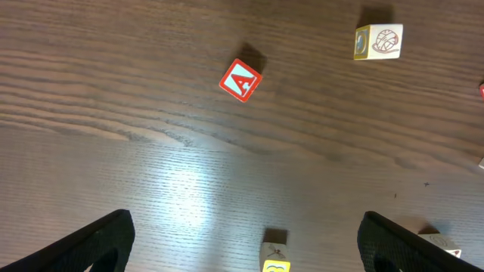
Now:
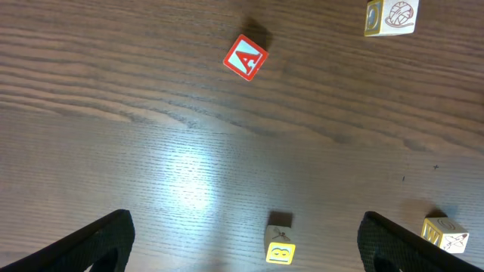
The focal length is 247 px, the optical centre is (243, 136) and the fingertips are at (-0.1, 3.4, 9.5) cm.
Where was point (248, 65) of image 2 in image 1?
[243, 87]
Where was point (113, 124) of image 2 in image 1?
[110, 142]
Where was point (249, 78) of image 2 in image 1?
[244, 100]
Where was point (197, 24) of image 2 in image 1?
[195, 48]
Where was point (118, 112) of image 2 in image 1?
[116, 131]
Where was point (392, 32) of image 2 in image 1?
[379, 57]
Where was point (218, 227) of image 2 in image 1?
[213, 244]
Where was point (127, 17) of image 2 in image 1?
[127, 40]
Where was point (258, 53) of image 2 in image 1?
[252, 76]
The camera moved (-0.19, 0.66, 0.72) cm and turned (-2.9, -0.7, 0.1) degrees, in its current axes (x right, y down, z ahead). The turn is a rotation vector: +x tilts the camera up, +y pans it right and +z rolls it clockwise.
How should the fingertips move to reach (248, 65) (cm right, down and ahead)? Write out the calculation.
Same point in image 1: (243, 87)
Lens distortion: small
With the camera's turn undone = (243, 87) rotated by (2.9, 0.7, -0.1) degrees = (246, 74)
Shift in y = 74 - 65 = 9 px, too small to triangulate
Depth ~ 21.6 cm
Right of the camera = (x - centre x) * depth / focal length = (248 - 243) * 21.6 / 247 = 0.4 cm
Down from the camera = (y - centre y) * depth / focal length = (65 - 136) * 21.6 / 247 = -6.2 cm
From the fingertips = (right, down, depth) - fingertips = (0.4, -6.2, 21.6) - (-0.1, 3.4, 9.5) = (0.5, -9.6, 12.1) cm
Between the fingers? no
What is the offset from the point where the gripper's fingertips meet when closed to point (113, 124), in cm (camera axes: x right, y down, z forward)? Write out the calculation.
Same point in image 1: (110, 142)
Lens distortion: small
With the camera's turn undone = (110, 142) rotated by (2.9, 0.7, -0.1) degrees = (114, 130)
Shift in y = 130 - 124 = 6 px, too small to triangulate
Depth ~ 26.2 cm
Right of the camera ~ -14.0 cm
Down from the camera ~ -1.3 cm
From the fingertips = (right, down, depth) - fingertips = (-14.0, -1.3, 26.2) - (-0.1, 3.4, 9.5) = (-13.9, -4.7, 16.7) cm
Between the fingers? no
